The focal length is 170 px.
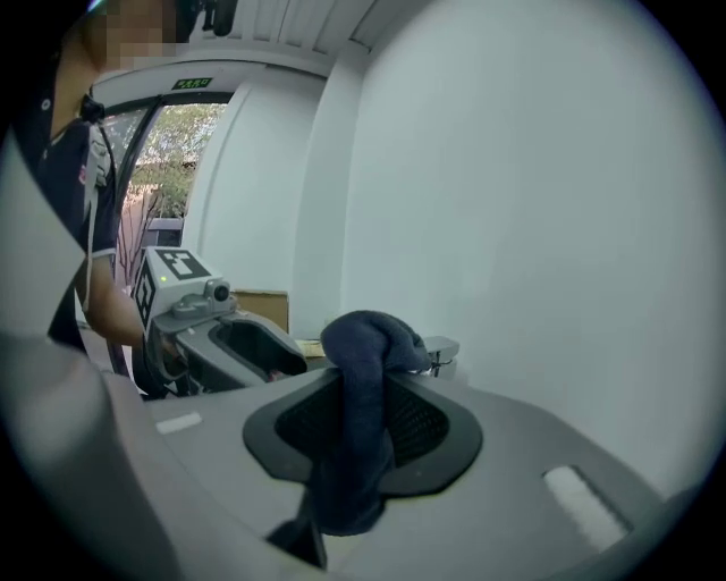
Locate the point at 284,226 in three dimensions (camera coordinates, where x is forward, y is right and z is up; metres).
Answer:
(0.841, -0.434, 0.331)

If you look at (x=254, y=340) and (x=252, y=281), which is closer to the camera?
(x=254, y=340)

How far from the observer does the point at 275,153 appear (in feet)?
2.539

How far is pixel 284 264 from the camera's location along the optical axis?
85.9 centimetres

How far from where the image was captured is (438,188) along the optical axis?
0.300m

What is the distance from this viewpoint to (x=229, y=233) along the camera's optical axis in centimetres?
73.3

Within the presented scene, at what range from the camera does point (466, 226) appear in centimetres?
25.1

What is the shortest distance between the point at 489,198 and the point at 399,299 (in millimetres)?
269

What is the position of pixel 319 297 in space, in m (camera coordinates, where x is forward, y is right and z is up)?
(0.657, -0.179, -0.039)

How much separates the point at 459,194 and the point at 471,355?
0.273m

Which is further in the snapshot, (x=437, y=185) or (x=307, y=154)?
(x=307, y=154)

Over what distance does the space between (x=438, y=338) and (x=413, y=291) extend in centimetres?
14.4

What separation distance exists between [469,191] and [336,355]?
0.318 m

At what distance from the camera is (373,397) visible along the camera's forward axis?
0.315 ft

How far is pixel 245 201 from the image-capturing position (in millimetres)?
749

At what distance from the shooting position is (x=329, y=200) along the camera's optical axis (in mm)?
644

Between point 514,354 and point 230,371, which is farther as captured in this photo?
point 514,354

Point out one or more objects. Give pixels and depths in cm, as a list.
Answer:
- cloth [360,375]: 9.5 cm
